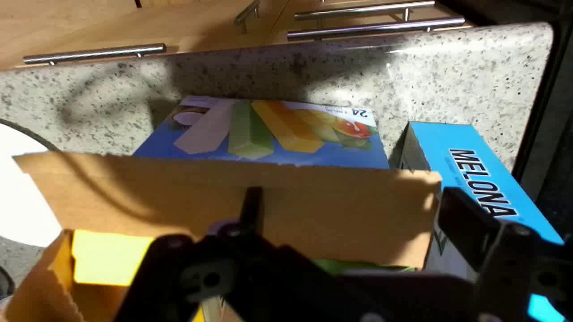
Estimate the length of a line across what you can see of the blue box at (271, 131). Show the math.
True size ≈ 20.6 cm
Endpoints: (159, 125), (379, 137)
Apparent size = sqrt((379 - 159)^2 + (137 - 125)^2) = 220 px
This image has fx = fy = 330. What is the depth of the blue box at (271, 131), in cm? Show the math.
Depth = focal length * true size / apparent size = 330 * 20.6 / 220 = 30.9 cm
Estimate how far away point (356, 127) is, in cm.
31.9
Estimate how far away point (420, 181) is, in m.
0.149
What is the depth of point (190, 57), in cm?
35.0
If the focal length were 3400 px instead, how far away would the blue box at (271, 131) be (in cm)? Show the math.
Depth = focal length * true size / apparent size = 3400 * 20.6 / 220 = 318.4 cm
